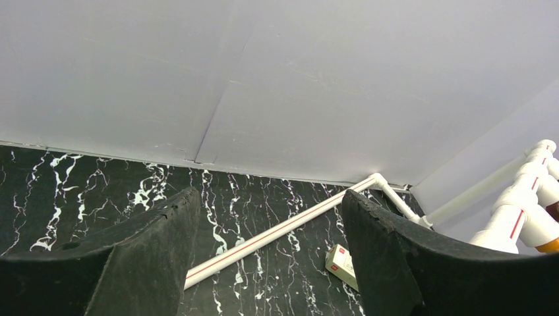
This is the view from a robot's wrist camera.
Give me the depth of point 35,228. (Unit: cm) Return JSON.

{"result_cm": 43.4}

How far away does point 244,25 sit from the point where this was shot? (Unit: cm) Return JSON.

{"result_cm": 44.9}

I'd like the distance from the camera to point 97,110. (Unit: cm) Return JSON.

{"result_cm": 50.2}

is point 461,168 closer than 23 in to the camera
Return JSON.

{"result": false}

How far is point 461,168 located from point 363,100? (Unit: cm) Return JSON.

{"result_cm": 49.2}

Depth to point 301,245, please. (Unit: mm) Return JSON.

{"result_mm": 634}

